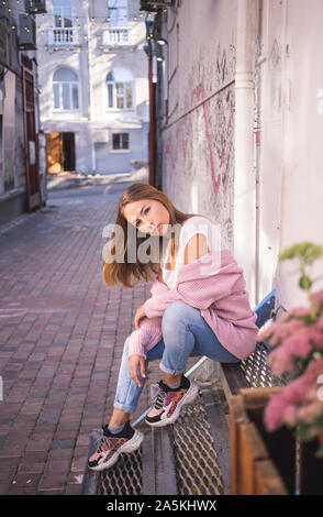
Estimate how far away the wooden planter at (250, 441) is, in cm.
160.4
